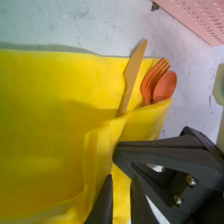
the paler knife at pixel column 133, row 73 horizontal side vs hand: right
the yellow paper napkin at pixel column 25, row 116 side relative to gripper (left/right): left
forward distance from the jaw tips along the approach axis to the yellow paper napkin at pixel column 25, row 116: 9 mm
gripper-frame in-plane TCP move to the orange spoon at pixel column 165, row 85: 54 mm right, 43 mm up
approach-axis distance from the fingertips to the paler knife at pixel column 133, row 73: 72 mm
